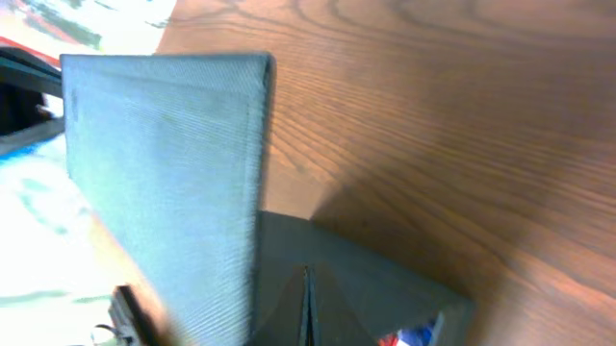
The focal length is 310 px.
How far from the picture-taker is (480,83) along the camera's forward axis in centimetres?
30.5

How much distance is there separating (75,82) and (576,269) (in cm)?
36.5

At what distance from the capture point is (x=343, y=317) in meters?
0.06

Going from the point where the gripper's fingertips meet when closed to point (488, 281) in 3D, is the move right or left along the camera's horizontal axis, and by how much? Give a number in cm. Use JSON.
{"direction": "right", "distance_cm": 15.8}

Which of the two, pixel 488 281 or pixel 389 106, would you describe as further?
pixel 389 106

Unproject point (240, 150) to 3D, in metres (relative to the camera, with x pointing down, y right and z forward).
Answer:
(-0.005, -0.016, 0.079)

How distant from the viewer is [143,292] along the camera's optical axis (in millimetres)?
614

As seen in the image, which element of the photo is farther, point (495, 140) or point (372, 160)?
point (372, 160)

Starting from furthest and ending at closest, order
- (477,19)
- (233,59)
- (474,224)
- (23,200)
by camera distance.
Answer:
1. (23,200)
2. (477,19)
3. (474,224)
4. (233,59)

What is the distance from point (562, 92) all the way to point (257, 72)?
301mm

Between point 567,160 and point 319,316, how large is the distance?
0.28 meters

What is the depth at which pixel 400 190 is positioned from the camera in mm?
333

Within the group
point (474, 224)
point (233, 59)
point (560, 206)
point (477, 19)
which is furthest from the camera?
point (477, 19)

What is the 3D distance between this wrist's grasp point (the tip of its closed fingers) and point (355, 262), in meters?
0.20

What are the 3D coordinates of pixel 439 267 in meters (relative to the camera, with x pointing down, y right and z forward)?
(0.091, 0.127, 0.293)

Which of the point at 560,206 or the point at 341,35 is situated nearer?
the point at 560,206

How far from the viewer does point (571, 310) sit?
23.1 centimetres

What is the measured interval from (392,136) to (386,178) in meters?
0.05

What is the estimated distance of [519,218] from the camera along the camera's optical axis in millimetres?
263

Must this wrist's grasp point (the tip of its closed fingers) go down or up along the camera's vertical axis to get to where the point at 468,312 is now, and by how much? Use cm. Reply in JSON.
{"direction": "down", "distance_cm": 8.6}

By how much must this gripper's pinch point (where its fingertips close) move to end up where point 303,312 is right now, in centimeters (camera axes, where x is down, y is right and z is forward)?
(-0.4, 0.0, -2.7)

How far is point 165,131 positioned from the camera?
10.7cm

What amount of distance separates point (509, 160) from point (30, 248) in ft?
4.55

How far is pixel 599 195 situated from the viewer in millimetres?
235

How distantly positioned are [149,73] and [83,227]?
4.211 ft

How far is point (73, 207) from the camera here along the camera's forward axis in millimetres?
1083

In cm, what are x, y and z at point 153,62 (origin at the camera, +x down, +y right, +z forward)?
(-3.9, -5.5, 11.2)
